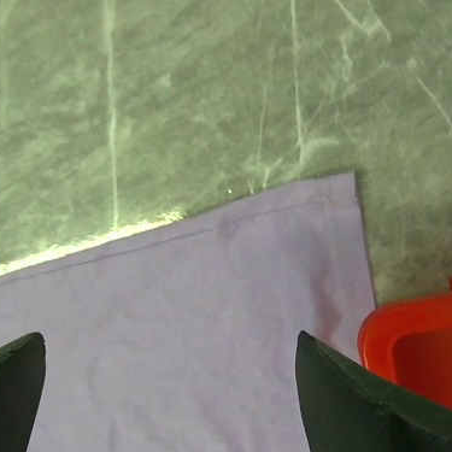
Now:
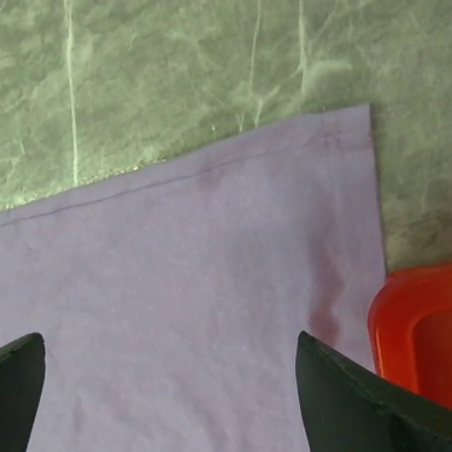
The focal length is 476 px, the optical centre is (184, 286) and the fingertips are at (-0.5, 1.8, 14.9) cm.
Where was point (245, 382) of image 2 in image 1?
[259, 403]
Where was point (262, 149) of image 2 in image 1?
[270, 208]
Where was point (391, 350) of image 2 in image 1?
[376, 362]
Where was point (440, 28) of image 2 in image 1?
[407, 113]
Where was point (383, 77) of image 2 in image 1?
[365, 150]
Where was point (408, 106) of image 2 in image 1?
[385, 172]
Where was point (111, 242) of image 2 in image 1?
[145, 285]
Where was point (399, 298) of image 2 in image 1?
[381, 321]
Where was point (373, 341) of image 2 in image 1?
[362, 356]
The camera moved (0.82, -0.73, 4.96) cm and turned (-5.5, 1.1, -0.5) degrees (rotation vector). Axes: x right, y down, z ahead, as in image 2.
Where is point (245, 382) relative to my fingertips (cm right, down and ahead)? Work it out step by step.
Match in image 1: (259, 403)
Lens distortion: small
Without the rotation = (259, 403) rotated by (5.5, -1.1, 0.5) degrees = (248, 356)
Shift in y = 356 − 382 = -26 px
Pixels from centre = 356 − 286 = 70 px
Depth = (focal length × move down − pixels from centre × move ahead) ÷ shift = (476 × (-0.73) − 70 × 4.96) ÷ (-26) = (-347.48 − 347.2) ÷ (-26) = -694.68 ÷ (-26) = 26.7 cm
Right of the camera = (x − centre x) × depth ÷ focal length = (245 − 184) × 26.7 ÷ 476 = 3.4 cm
Down from the camera = (y − centre y) × depth ÷ focal length = (382 − 286) × 26.7 ÷ 476 = 5.4 cm
From the fingertips = (right, down, depth) − fingertips = (3.4, 5.4, 26.7) − (-0.5, 1.8, 14.9) = (3.9, 3.6, 11.8) cm
Is that point where the fingertips would close? no
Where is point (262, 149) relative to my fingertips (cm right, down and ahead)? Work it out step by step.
Match in image 1: (270, 208)
Lens distortion: small
Without the rotation = (270, 208) rotated by (5.5, -1.1, 0.5) degrees = (263, 161)
Shift in y = 161 − 149 = 12 px
Pixels from centre = 161 − 286 = -125 px
Depth = (focal length × move down − pixels from centre × move ahead) ÷ shift = (476 × (-0.73) − (-125) × 4.96) ÷ 12 = (-347.48 − (-620)) ÷ 12 = 272.52 ÷ 12 = 22.7 cm
Right of the camera = (x − centre x) × depth ÷ focal length = (262 − 184) × 22.7 ÷ 476 = 3.7 cm
Down from the camera = (y − centre y) × depth ÷ focal length = (149 − 286) × 22.7 ÷ 476 = -6.5 cm
From the fingertips = (right, down, depth) − fingertips = (3.7, -6.5, 22.7) − (-0.5, 1.8, 14.9) = (4.2, -8.3, 7.8) cm
Is that point where the fingertips would close? no
